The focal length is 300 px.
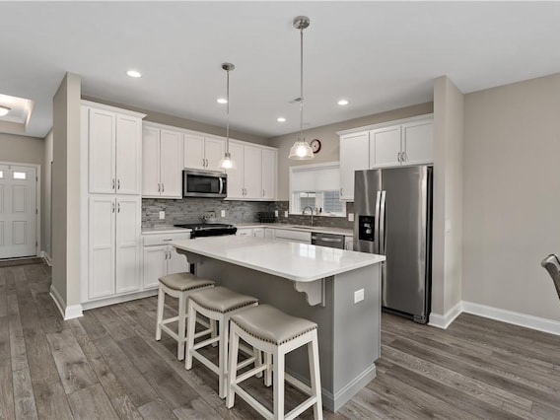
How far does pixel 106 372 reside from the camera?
7.69 feet

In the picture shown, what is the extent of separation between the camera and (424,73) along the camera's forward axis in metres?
3.19

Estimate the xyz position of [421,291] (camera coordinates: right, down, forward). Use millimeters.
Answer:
(1582, 908, 3354)

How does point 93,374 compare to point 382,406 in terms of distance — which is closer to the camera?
point 382,406

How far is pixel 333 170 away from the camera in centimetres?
528

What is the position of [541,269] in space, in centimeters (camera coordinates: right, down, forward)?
(280, 64, 320)

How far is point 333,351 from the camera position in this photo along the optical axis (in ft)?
6.50

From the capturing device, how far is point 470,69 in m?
3.07

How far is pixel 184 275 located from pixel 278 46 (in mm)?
2248

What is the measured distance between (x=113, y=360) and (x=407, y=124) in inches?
160

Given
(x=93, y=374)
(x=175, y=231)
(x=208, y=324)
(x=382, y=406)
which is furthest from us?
(x=175, y=231)

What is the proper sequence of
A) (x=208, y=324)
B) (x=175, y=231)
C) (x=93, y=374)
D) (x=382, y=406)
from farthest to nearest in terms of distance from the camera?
(x=175, y=231) > (x=208, y=324) > (x=93, y=374) > (x=382, y=406)

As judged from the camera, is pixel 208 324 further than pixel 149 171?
No

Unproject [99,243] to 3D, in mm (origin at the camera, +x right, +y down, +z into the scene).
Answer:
(-2174, 397, 3667)

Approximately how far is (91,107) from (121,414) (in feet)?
10.6

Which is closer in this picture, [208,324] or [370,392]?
[370,392]

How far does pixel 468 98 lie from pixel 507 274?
7.01ft

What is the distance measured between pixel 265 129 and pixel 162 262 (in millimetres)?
3049

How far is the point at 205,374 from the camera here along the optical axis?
2338 mm

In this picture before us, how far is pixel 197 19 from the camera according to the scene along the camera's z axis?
2308 mm

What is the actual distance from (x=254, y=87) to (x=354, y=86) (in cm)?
119

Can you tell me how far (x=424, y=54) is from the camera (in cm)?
280

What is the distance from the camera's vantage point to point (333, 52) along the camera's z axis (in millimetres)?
2786
